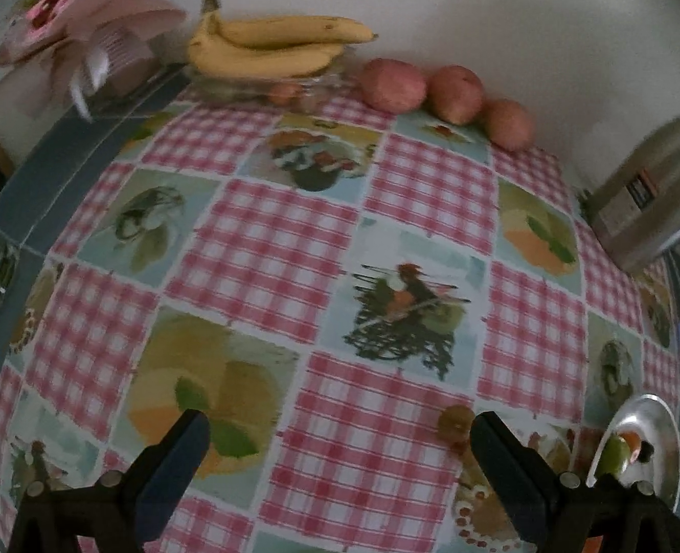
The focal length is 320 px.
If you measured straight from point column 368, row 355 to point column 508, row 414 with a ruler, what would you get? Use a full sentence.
The distance from point column 368, row 355 to point column 508, row 414 is 4.7 inches.

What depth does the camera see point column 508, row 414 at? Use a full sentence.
The distance between the lens and point column 508, row 414 is 7.6 inches.

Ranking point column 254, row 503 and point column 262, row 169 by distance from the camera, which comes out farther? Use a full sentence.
In this photo, of point column 254, row 503 and point column 262, row 169, the more distant one is point column 262, row 169.

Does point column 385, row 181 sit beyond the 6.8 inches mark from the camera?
Yes

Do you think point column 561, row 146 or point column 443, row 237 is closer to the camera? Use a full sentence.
Depth-wise, of point column 561, row 146 and point column 443, row 237, the nearer is point column 443, row 237.

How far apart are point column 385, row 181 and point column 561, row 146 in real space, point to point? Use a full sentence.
Going straight from point column 385, row 181 to point column 561, row 146 covers 12.1 inches.

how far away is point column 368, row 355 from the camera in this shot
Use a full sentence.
The range from the camera to point column 368, row 355 is 8.2 inches.

